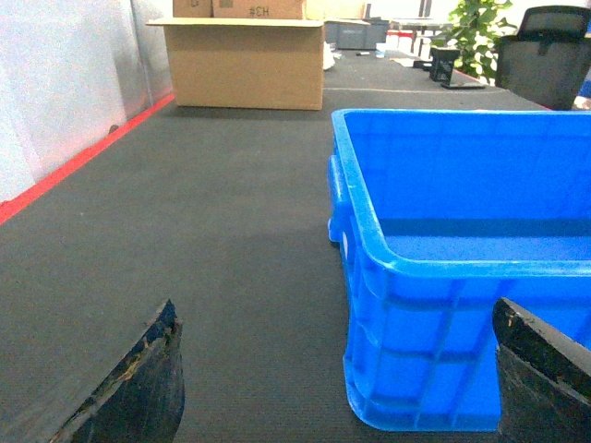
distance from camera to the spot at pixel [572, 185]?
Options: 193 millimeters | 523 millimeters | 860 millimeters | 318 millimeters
523 millimeters
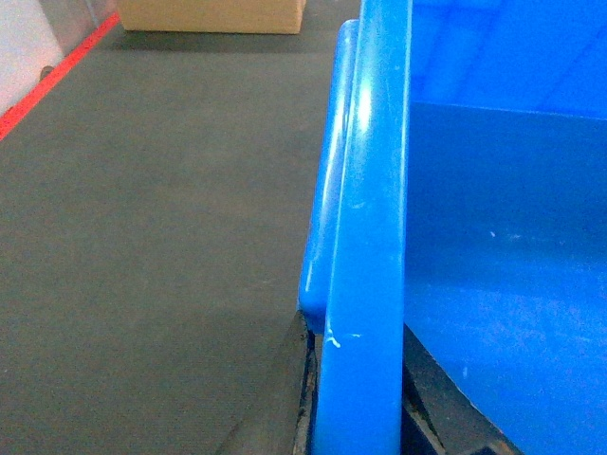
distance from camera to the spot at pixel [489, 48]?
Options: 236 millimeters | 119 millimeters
236 millimeters
